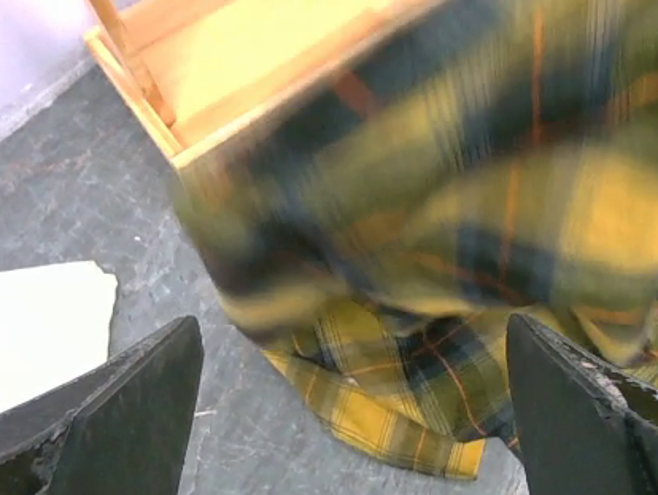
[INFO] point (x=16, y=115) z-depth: 709 mm
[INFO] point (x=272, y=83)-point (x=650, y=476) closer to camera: point (x=650, y=476)
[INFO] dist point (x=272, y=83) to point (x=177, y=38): 143 mm
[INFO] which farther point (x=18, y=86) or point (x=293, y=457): point (x=18, y=86)
